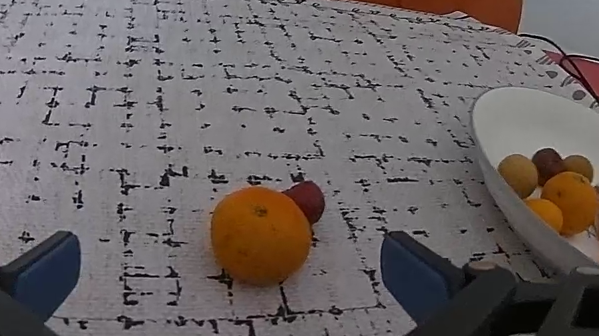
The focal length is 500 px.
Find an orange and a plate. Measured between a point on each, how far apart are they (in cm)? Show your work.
Orange: pixel (262, 236), depth ≈ 19.0 cm
Plate: pixel (492, 128), depth ≈ 29.2 cm
Gap in the image plane ≈ 16.1 cm
Depth gap = 29.2 − 19.0 = 10.2 cm
Straight-line distance = √(gap in the image plane² + depth gap²) = √(16.1² + 10.2²) = 19.1 cm
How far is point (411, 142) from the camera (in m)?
0.309
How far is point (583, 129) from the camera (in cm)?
31.8
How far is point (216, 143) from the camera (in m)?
0.272
